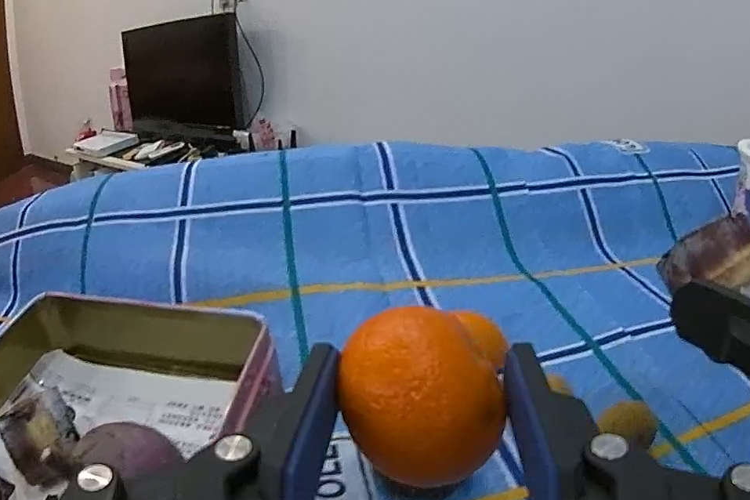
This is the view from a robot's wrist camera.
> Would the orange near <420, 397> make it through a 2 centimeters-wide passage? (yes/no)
No.
